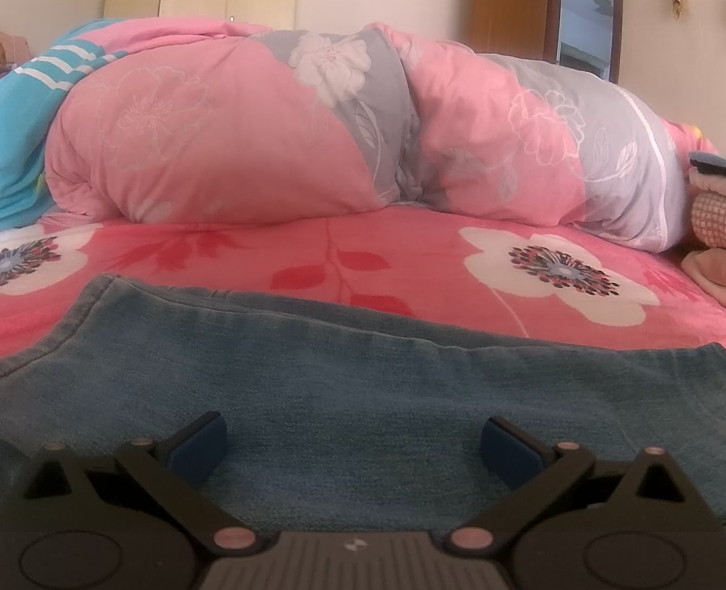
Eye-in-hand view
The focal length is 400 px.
[INFO] far object point 463,53 vs point 259,168: point 463,53
[INFO] distance from camera to point 512,145 (inches): 17.6
[INFO] 3D dist point 561,169 to point 569,178 (inches): 0.7
[INFO] lens-to-point 171,511 distance (inches): 2.4
